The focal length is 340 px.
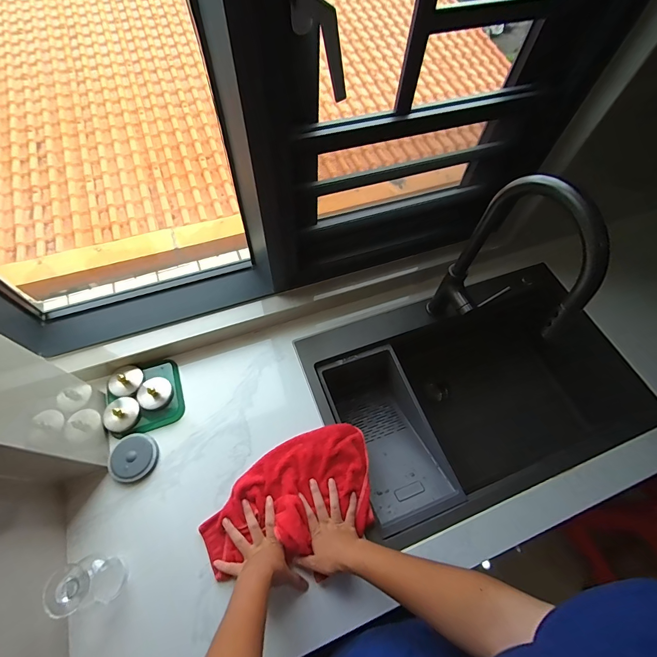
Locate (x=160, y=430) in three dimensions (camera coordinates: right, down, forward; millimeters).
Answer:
(-350, 213, 709)

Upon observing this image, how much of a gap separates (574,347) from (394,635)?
31.30 inches

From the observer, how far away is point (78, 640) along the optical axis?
546 mm

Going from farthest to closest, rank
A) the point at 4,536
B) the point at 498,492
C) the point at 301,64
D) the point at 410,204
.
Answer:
1. the point at 410,204
2. the point at 498,492
3. the point at 4,536
4. the point at 301,64

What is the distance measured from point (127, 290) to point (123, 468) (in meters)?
0.399

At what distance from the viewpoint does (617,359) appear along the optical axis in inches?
33.27

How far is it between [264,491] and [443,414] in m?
0.624

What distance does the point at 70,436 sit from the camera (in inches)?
26.00

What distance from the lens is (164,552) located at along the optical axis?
2.017 feet

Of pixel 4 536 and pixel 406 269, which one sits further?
pixel 406 269

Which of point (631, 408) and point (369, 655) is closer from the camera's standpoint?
point (369, 655)

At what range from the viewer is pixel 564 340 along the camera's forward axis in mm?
908

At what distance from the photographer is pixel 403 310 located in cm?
85.9

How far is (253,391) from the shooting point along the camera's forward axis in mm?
763

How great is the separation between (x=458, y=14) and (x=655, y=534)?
157.9 centimetres

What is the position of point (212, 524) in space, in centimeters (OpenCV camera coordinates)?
(-21.3, 36.0, 62.4)

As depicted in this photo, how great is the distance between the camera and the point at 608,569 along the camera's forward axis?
1.260 meters

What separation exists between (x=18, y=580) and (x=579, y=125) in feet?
4.095

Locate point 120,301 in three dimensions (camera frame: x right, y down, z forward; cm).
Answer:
(-49.0, -6.3, 79.9)

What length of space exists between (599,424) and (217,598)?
0.966 m

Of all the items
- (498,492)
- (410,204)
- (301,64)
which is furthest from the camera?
(410,204)

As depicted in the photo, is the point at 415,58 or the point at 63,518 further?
the point at 63,518

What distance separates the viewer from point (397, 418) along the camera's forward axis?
0.870 m
